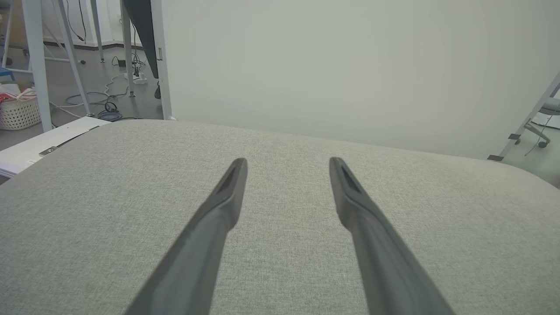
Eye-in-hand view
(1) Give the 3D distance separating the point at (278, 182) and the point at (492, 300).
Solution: 268 millimeters.
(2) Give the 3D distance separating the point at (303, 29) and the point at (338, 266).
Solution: 558 millimeters.
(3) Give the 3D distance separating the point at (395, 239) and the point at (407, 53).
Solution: 677 millimeters.
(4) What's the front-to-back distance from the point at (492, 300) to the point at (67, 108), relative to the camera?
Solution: 971 millimeters.
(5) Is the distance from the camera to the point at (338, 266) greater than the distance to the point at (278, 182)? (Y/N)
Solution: N.
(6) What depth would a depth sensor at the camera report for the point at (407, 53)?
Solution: 581 millimeters.
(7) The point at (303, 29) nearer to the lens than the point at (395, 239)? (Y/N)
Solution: N.
